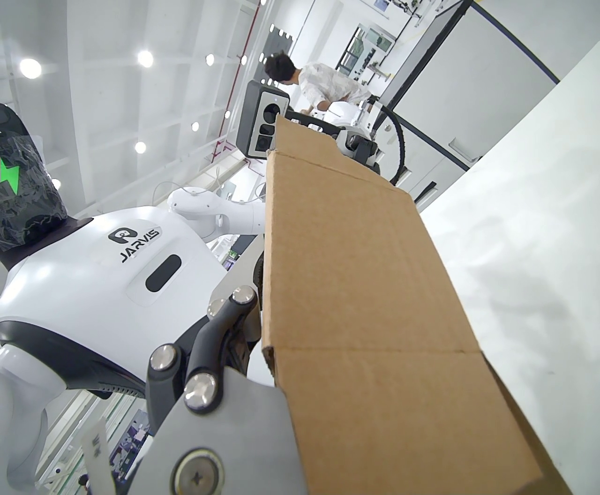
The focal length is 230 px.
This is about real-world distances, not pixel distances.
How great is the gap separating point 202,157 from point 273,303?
714.0 centimetres

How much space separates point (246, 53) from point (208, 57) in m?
1.417

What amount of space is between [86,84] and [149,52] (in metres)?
1.250

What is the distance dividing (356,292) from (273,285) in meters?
0.030

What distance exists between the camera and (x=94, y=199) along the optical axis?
3.927 m

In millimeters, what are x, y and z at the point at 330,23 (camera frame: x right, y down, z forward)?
(870, -5017, 4917)

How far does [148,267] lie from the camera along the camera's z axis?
0.310 metres

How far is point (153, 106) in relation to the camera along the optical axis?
4.220 meters

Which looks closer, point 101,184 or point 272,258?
point 272,258

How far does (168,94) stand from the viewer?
4.394 metres

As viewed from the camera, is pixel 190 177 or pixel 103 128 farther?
pixel 190 177

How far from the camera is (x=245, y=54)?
572.8cm

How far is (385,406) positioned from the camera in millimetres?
59

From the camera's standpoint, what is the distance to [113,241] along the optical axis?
1.001ft

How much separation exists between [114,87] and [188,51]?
1762 mm

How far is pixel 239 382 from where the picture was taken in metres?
0.062

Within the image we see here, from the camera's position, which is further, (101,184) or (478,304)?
(101,184)

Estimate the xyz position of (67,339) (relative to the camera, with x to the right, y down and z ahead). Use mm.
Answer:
(-259, 114, 244)

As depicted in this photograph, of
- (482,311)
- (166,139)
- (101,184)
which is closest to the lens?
(482,311)

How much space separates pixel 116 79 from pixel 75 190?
6.295ft

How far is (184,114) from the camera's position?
498.6cm

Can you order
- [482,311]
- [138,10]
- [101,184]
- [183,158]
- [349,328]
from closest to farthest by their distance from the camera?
[349,328] < [482,311] < [138,10] < [101,184] < [183,158]

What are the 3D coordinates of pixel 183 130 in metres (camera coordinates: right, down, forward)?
(-2.583, -2.575, 5.205)
